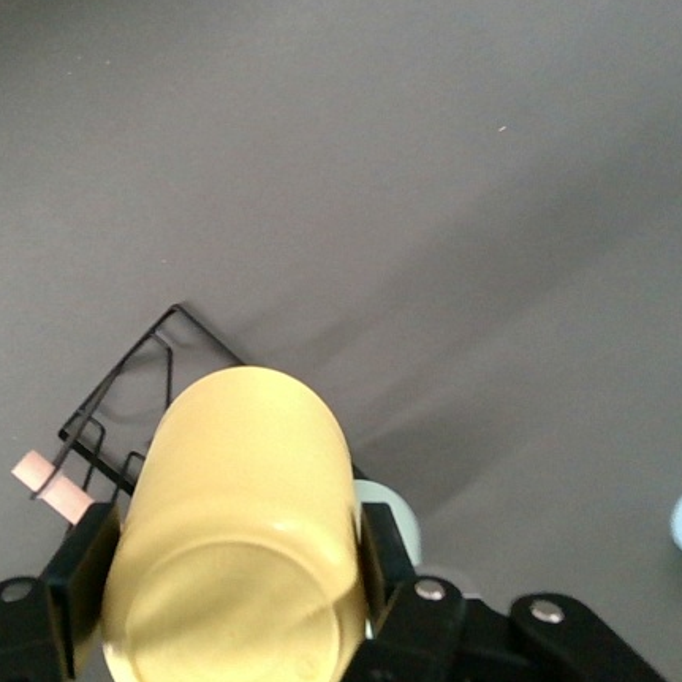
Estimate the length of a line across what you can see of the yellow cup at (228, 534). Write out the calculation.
True span ≈ 5.5 cm
Edge pixels: (122, 534), (355, 534)
Span in pixels = 355 − 122 = 233 px
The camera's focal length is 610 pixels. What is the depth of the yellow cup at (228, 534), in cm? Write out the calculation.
Distance from the camera = focal length × true span / span in pixels = 610 × 5.5 / 233 = 14.4 cm
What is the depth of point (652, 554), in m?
0.501
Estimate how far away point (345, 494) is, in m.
0.163
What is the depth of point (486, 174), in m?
0.426
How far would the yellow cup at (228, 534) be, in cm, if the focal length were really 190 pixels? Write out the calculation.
Distance from the camera = focal length × true span / span in pixels = 190 × 5.5 / 233 = 4.5 cm
